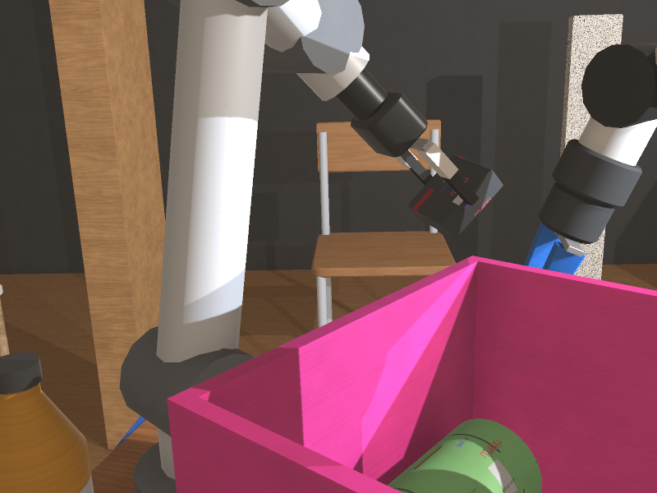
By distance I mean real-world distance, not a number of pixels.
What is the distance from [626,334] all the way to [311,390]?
8.97 inches

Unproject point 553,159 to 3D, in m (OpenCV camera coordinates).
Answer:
(1.093, -0.420, 3.374)

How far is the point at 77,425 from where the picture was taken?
2.15 m

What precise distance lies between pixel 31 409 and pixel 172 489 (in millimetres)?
200

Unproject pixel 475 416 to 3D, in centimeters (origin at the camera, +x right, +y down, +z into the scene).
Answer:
(12.4, 14.3, 58.3)

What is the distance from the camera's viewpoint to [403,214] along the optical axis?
11.405 feet

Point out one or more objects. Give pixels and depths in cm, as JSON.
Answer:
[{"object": "box", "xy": [447, 202], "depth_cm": 79.1}]

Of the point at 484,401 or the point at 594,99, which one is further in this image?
the point at 594,99

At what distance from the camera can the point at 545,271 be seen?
0.52 meters

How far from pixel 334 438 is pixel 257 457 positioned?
0.462 feet

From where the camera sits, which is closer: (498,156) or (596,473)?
(596,473)

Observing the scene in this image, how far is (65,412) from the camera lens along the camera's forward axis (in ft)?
7.30

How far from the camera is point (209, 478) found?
0.34 metres

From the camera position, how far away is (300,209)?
11.445 ft

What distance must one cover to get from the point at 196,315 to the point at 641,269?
3297 mm

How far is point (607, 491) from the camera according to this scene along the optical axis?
1.702ft

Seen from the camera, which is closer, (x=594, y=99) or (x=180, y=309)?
(x=180, y=309)

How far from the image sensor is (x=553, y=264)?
670 mm
